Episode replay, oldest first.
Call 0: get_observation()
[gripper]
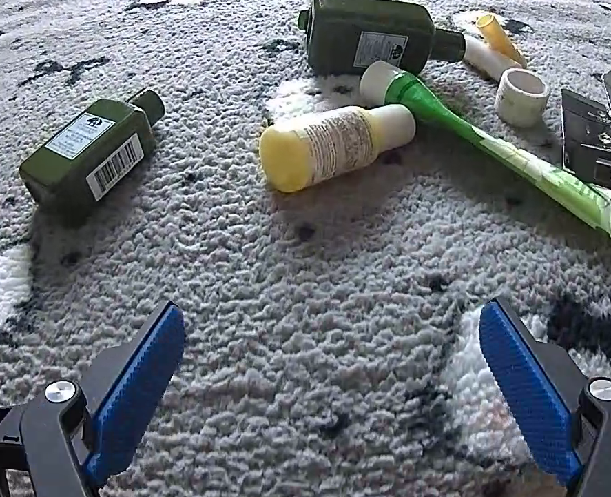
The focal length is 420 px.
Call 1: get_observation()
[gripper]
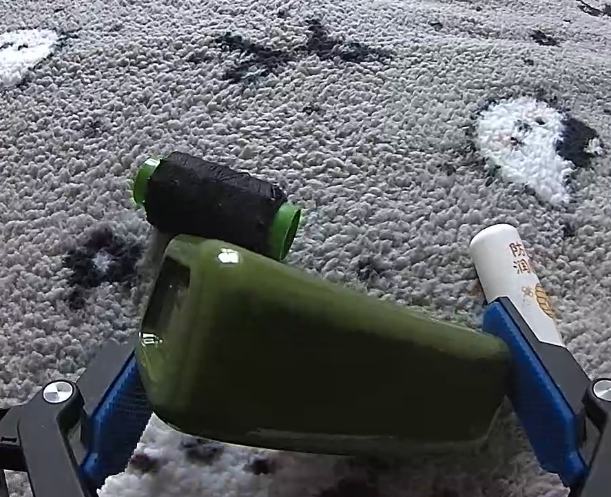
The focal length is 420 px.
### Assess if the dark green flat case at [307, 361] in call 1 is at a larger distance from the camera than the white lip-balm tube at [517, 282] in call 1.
no

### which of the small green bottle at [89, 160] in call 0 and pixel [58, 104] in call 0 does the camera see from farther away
pixel [58, 104] in call 0

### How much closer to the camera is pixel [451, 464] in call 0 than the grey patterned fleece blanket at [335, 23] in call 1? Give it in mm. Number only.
99

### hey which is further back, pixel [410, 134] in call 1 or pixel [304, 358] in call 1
pixel [410, 134] in call 1

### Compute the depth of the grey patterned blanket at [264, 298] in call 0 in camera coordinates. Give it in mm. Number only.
157

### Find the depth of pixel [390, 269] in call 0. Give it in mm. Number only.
164

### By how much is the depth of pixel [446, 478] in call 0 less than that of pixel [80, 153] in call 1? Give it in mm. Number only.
36

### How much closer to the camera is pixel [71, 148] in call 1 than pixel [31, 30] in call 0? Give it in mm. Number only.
174

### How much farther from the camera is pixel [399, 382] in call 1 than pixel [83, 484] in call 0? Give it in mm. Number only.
29

